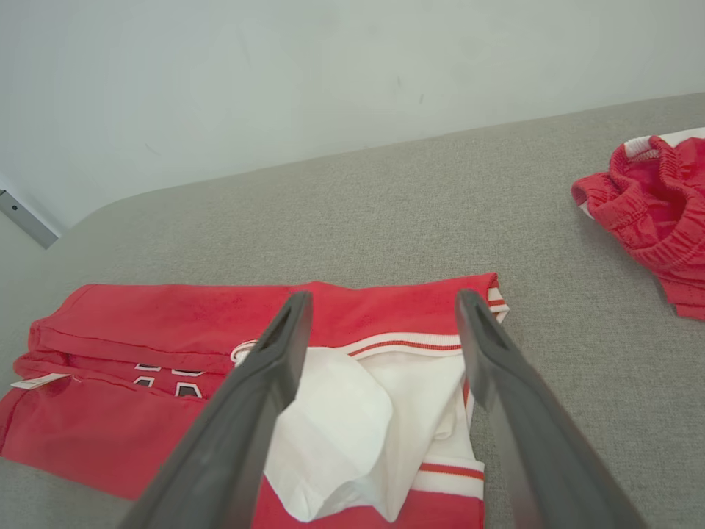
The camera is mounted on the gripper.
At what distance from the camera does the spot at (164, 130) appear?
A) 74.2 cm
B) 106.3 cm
A

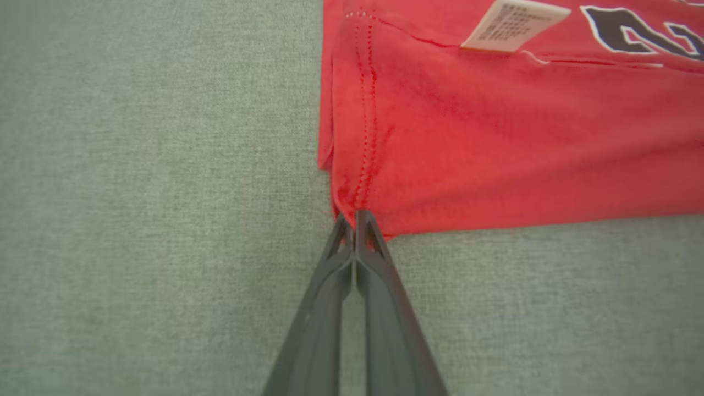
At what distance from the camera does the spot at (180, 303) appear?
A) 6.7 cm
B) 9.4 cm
B

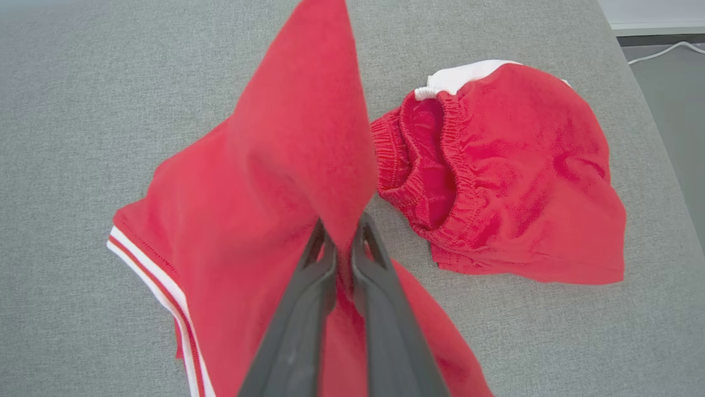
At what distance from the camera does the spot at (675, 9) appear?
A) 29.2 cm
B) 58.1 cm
B

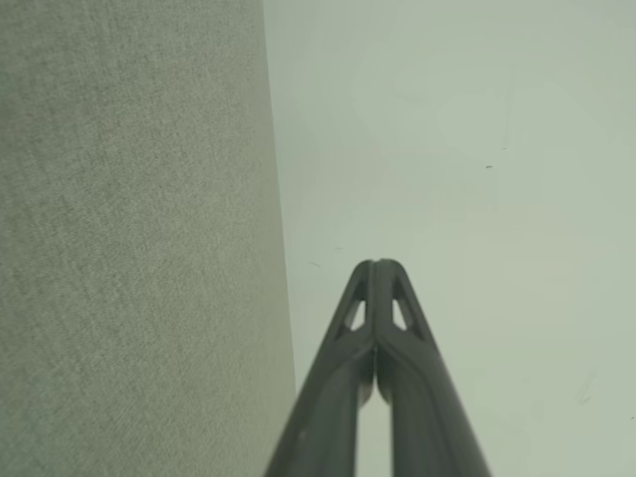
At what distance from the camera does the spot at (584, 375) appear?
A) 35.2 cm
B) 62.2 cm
B

